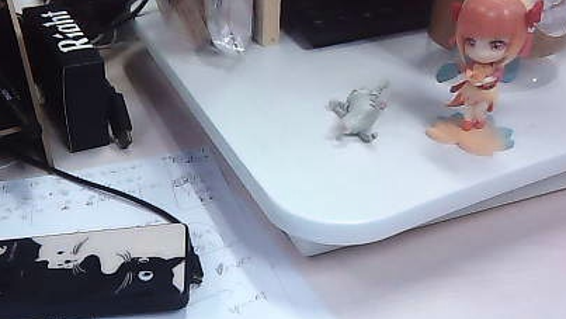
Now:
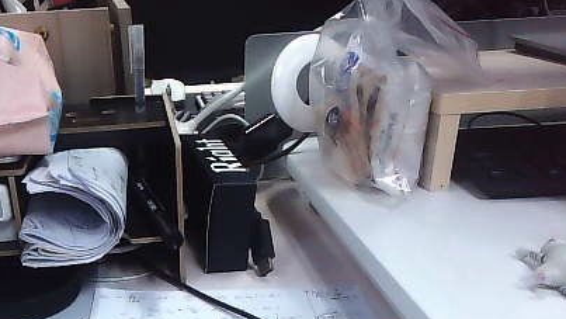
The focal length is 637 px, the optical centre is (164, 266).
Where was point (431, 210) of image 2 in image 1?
[264, 66]
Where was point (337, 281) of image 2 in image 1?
[191, 144]
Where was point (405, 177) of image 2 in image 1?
[239, 37]
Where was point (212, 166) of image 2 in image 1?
[60, 45]
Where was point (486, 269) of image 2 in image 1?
[304, 123]
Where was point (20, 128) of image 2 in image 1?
out of view
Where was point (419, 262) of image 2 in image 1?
[249, 124]
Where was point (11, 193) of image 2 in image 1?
out of view
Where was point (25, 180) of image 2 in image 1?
out of view
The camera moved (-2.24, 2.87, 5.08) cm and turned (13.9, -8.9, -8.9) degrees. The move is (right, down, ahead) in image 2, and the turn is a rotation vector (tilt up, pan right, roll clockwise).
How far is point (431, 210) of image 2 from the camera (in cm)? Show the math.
Match in image 1: (264, 66)
Lens distortion: small
Corrected for the turn = (264, 66) rotated by (-13.9, 8.9, 8.9) degrees = (380, 247)
Disparity in x = 380 - 431 = -51 px
Pixels from centre = 380 - 164 = 216 px
Depth = (focal length * move right - pixels from centre * move ahead) / disparity = (637 * (-2.24) - 216 * 5.08) / (-51) = (-1426.88 - 1097.28) / (-51) = -2524.16 / (-51) = 49.5 cm
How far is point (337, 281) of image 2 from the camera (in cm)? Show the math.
Match in image 1: (191, 144)
Lens distortion: small
Corrected for the turn = (191, 144) rotated by (-13.9, 8.9, 8.9) degrees = (297, 312)
Disparity in x = 297 - 337 = -40 px
Pixels from centre = 297 - 164 = 133 px
Depth = (focal length * move right - pixels from centre * move ahead) / disparity = (637 * (-2.24) - 133 * 5.08) / (-40) = (-1426.88 - 675.64) / (-40) = -2102.52 / (-40) = 52.6 cm
